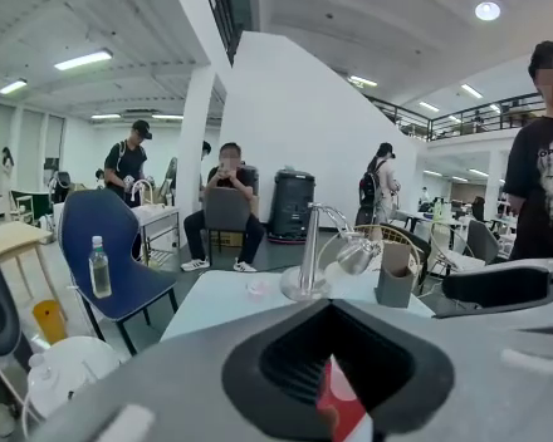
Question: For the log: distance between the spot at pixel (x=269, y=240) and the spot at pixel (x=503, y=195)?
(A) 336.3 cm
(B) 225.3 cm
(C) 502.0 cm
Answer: C

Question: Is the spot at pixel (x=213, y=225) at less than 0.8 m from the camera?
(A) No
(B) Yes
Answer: A

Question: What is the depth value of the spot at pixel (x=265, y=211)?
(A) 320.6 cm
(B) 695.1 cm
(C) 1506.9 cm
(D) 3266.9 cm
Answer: A

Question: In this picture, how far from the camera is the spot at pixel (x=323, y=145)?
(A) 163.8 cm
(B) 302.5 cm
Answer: B

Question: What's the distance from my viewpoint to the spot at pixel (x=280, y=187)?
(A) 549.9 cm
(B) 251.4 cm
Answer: B

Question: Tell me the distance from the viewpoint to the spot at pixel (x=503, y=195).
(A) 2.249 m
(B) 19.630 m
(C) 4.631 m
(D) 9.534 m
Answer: A

